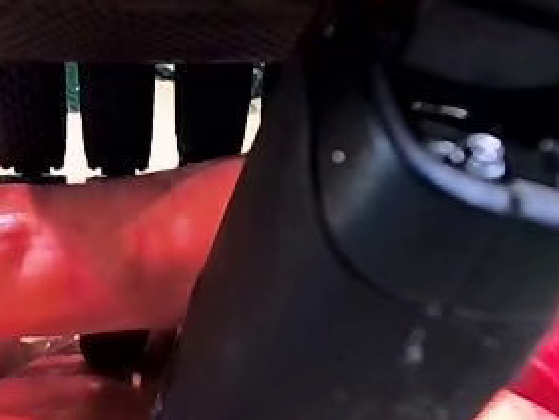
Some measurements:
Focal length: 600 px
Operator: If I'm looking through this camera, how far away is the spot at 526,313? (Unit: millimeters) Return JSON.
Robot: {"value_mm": 54}
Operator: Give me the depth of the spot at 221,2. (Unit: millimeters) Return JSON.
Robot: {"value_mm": 62}
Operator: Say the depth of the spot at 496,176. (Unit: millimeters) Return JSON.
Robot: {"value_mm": 50}
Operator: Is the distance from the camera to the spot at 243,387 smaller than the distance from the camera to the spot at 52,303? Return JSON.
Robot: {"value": true}
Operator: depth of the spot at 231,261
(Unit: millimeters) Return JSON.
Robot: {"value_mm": 62}
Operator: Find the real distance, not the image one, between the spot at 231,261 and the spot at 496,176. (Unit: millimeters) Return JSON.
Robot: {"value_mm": 25}
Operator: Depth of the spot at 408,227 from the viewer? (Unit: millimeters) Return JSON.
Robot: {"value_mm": 49}
